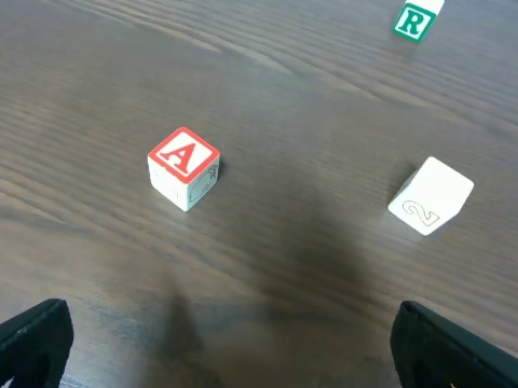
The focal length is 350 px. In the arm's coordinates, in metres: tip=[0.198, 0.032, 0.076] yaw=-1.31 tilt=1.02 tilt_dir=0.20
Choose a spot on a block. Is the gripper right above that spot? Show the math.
Block: at (428, 199)
Spot straight below the gripper: (206, 359)
Error right in the picture ≈ 0.123 m
Error up in the picture ≈ 0.084 m
Picture right, in the arm's axes = (cos(yaw), sin(yaw)) = (cos(-1.31), sin(-1.31)) = (0.258, -0.966)
Picture up, in the arm's axes = (-sin(yaw), cos(yaw)) = (0.966, 0.258)
Move = error right · picture right + error up · picture up = 0.123 · (0.258, -0.966) + 0.084 · (0.966, 0.258) = (0.113, -0.097) m
Target = tip + move = (0.198, 0.032) + (0.113, -0.097) = (0.311, -0.065) m
Distance to move = √(0.113² + (-0.097)²) = 0.149 m
Lined up (within 0.02 m)? 0.149 ≥ 0.02, so no
